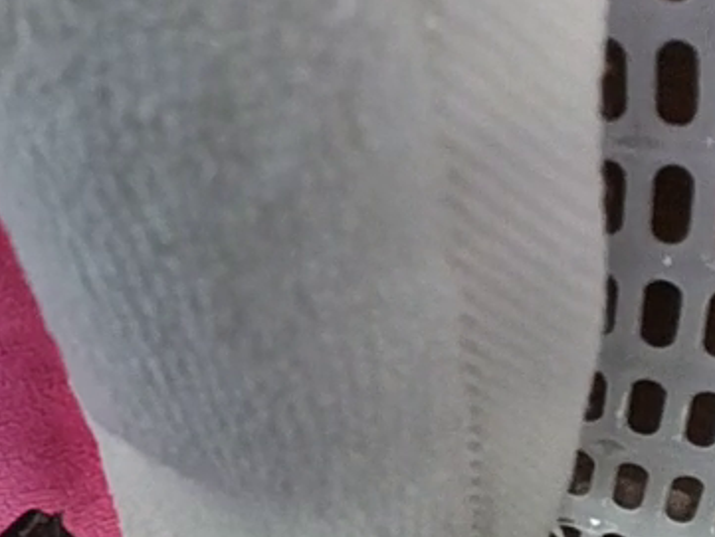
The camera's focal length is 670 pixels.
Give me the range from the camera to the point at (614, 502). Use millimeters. 105 mm
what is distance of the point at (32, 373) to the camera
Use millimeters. 92 mm
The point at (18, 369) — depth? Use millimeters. 92 mm
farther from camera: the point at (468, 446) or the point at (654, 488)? the point at (654, 488)
